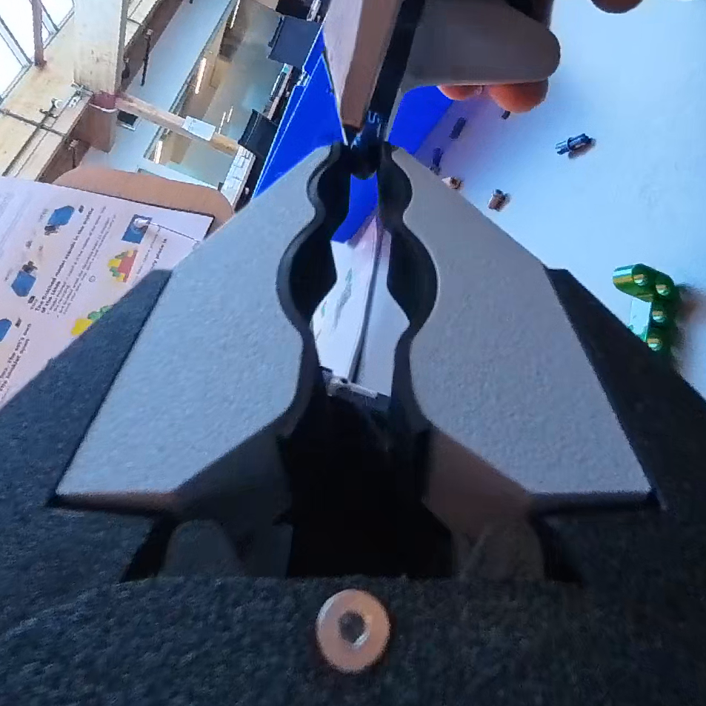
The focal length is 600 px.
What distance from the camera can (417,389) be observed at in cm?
7.9

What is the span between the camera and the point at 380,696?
5.3 cm

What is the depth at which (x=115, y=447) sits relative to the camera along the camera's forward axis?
0.241 ft

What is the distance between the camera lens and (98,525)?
6.8 centimetres

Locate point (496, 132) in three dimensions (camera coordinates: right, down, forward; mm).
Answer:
(82, -127, 317)

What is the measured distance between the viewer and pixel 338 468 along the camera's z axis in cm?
21.8

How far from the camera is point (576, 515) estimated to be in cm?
6.8

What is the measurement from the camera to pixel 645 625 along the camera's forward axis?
5.7cm

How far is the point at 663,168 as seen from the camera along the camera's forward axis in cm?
18.4

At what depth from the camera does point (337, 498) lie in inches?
8.45
